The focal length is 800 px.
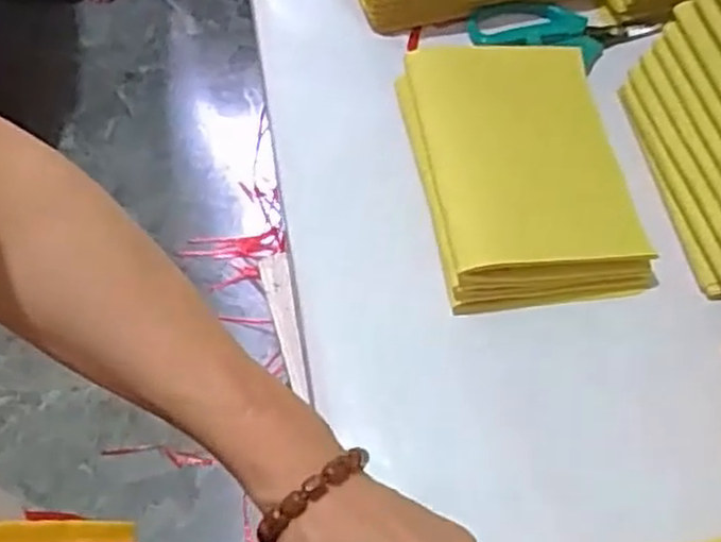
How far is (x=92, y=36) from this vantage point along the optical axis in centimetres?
192.6

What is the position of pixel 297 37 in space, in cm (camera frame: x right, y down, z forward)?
(-4.4, -16.5, 56.9)

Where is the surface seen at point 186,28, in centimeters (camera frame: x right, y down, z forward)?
(-41.0, -57.2, 190.2)

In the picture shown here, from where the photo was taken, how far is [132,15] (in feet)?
6.35

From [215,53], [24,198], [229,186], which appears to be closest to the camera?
[24,198]

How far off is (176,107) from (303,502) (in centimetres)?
164.6

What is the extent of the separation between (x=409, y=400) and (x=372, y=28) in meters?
0.31

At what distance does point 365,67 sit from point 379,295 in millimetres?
194

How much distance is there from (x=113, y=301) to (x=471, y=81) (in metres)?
0.28

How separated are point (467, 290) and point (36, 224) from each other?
8.82 inches

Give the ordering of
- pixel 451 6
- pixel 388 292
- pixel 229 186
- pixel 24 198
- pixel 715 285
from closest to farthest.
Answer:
pixel 24 198
pixel 715 285
pixel 451 6
pixel 388 292
pixel 229 186

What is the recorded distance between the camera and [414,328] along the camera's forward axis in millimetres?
673

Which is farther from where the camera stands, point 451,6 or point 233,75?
point 233,75

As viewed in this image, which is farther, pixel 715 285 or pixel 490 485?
pixel 490 485

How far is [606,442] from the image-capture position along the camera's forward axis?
2.097 feet

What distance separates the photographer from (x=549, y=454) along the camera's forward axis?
0.65 m

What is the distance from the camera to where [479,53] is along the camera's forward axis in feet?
1.64

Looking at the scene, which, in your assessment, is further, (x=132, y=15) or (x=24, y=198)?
(x=132, y=15)

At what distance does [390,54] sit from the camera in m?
0.56

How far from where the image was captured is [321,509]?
0.988 feet

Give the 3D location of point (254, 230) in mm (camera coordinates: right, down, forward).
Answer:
(-218, -84, 1650)

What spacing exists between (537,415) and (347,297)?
0.604ft

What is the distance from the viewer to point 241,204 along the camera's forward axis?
5.391ft
